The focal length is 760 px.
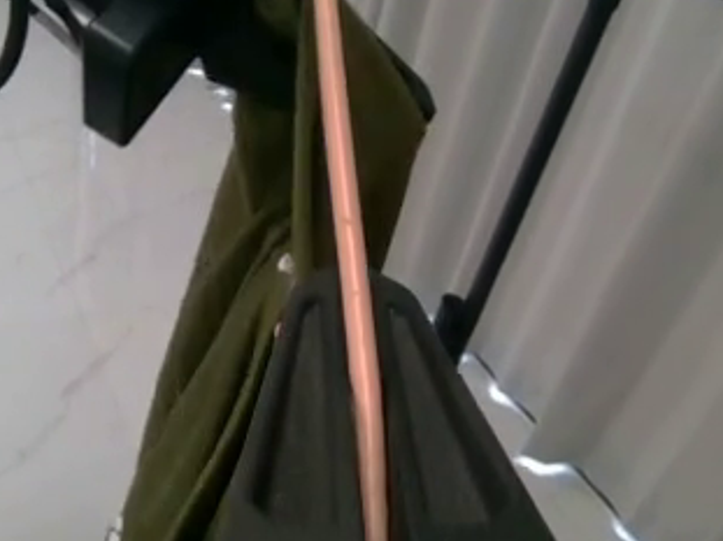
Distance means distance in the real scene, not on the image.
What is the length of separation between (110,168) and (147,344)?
0.836 m

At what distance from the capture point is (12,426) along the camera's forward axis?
1427 mm

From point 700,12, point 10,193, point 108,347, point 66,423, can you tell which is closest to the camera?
point 700,12

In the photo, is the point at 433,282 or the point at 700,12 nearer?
the point at 700,12

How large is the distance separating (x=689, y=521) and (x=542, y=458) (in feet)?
1.062

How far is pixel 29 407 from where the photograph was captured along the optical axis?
4.850ft

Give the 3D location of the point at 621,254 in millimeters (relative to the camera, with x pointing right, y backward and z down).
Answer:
(473, -1436, -28)

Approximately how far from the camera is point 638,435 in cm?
155.5

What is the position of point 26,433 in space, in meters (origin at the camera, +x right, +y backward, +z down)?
(-0.667, -1.422, 0.324)

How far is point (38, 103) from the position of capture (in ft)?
8.432

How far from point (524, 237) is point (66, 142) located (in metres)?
1.524

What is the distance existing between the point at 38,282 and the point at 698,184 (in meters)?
1.454

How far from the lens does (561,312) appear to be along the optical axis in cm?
165.6

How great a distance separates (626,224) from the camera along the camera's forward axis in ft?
4.823

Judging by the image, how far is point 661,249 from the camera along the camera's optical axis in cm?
140.6

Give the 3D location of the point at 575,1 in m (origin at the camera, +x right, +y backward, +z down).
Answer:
(0.391, -1.462, -0.498)

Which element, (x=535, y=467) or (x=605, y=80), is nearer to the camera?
(x=605, y=80)

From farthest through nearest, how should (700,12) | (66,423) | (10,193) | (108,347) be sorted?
(10,193), (108,347), (66,423), (700,12)

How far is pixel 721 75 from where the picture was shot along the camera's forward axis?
1.253 meters

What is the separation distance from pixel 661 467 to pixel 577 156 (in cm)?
63.3

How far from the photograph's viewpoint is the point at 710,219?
4.442 ft

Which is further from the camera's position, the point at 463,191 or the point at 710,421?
the point at 463,191

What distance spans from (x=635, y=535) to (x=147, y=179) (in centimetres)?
167.3
